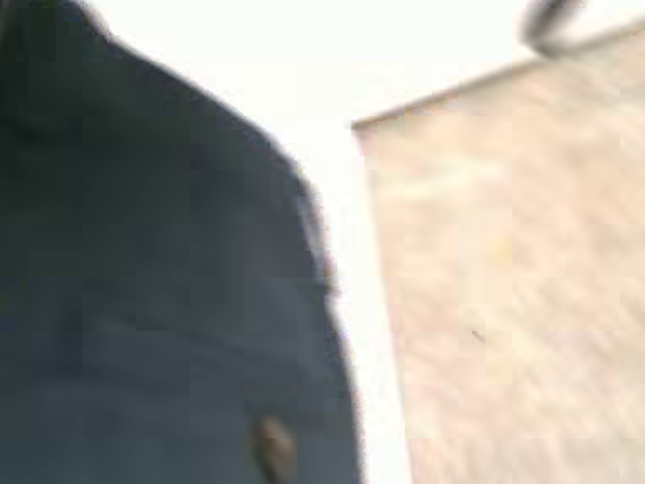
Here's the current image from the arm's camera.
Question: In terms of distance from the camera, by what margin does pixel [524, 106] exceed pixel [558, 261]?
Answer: 12.2 centimetres.

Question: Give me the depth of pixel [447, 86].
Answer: 90.8 centimetres.

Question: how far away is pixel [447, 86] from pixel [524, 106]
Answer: 10.9 centimetres.

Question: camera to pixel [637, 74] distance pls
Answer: 81.5 centimetres.

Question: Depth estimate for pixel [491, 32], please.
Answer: 84.8 centimetres.

